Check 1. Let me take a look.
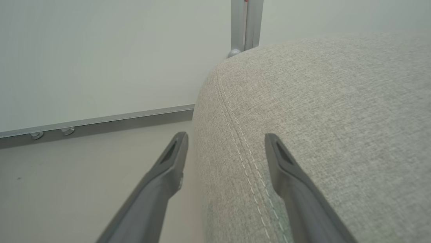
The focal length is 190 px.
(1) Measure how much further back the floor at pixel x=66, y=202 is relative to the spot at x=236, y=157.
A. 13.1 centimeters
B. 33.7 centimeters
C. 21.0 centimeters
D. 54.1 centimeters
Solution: B. 33.7 centimeters
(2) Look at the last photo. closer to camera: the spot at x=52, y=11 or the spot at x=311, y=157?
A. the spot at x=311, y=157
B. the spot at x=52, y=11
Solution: A. the spot at x=311, y=157
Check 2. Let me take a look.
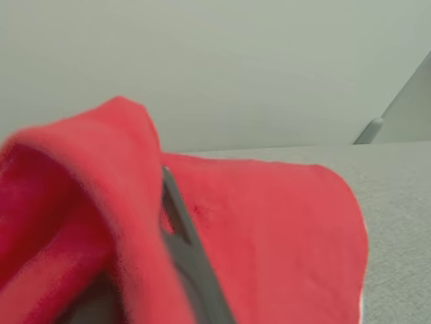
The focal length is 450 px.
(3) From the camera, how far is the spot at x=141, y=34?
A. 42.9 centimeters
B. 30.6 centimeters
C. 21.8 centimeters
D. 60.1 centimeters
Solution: D. 60.1 centimeters
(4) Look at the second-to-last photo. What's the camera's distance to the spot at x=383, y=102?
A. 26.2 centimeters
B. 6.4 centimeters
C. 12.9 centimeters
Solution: C. 12.9 centimeters
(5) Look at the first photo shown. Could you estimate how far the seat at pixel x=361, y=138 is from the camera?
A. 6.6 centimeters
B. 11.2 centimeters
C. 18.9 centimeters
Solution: B. 11.2 centimeters
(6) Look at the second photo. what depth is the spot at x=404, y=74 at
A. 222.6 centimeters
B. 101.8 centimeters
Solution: B. 101.8 centimeters
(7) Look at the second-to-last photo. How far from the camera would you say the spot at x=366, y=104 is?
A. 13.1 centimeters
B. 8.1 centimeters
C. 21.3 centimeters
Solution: A. 13.1 centimeters
